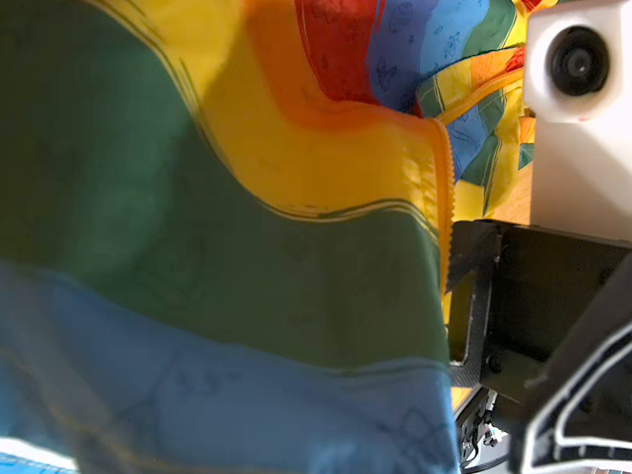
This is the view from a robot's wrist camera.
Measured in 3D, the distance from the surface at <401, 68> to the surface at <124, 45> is 179 millimetres.
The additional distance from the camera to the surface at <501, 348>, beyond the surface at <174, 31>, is 27 millimetres.
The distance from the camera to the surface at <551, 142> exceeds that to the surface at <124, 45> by 29 millimetres.
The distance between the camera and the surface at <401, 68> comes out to 251 millimetres.
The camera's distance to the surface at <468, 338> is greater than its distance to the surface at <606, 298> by 48 millimetres.
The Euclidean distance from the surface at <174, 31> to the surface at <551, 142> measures 124 millimetres.
